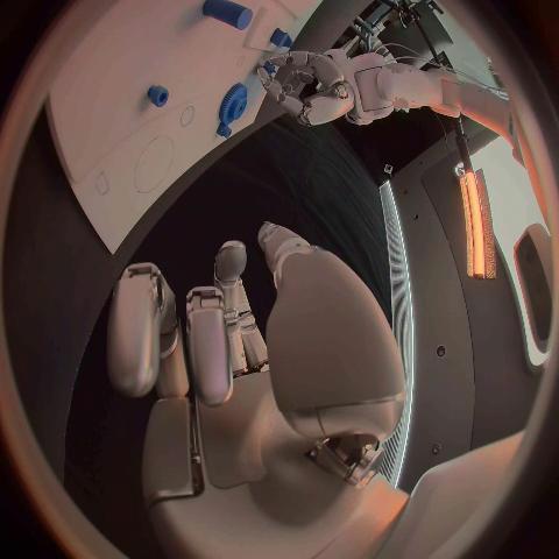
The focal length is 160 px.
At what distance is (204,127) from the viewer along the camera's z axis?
179 mm

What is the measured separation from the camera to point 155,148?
0.397ft

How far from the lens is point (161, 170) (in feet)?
0.507

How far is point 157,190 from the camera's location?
171mm

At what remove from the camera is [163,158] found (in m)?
0.145

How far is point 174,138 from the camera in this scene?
138 millimetres

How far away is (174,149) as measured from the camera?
15.3 cm

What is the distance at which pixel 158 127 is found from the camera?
0.106 metres
